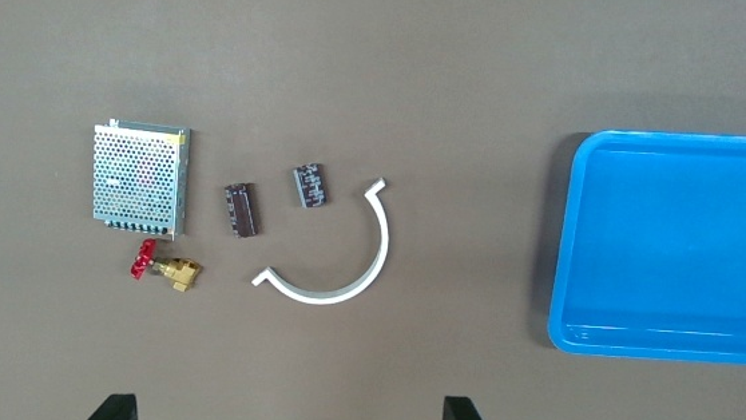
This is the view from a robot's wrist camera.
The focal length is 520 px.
The image puts the perforated metal box near <138, 157> at a depth of 58.7 centimeters.
From the image, the width of the perforated metal box near <138, 157> is estimated at 10.6 centimeters.
